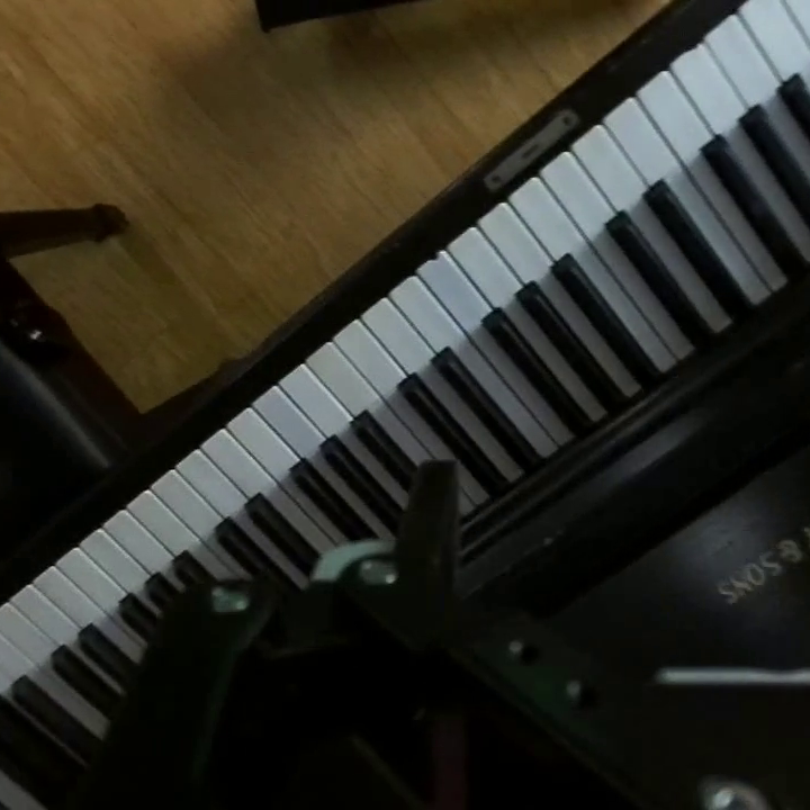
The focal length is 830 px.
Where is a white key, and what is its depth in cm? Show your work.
Location: (548, 215)
Edge pixels: (537, 177), (682, 356)
Size in pixels = √((682 − 537)² + (356 − 177)²) = 230 px
True size ≈ 14.3 cm
Depth = focal length × true size ÷ size in pixels = 830 × 14.3 ÷ 230 = 51.6 cm
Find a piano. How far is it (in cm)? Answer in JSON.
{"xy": [564, 339], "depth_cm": 51.9}
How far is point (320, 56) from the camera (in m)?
1.195
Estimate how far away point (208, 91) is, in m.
1.216
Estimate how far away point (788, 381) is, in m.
0.407
